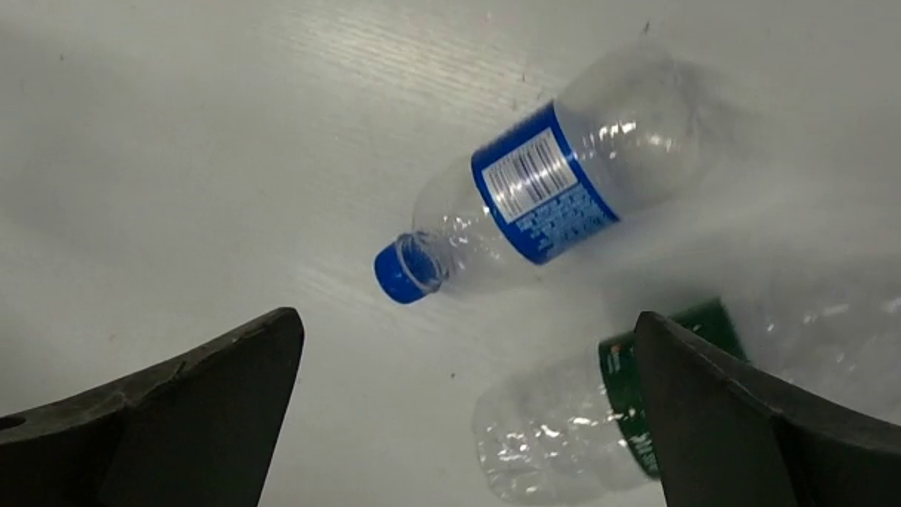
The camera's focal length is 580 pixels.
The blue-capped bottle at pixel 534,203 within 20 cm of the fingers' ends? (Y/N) Y.
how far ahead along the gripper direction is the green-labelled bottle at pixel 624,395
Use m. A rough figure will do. 0.02 m.
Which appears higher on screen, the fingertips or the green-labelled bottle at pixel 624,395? The fingertips.
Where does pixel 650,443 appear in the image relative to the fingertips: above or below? Below.
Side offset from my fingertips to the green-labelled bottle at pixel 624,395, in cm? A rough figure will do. Right by 6 cm.
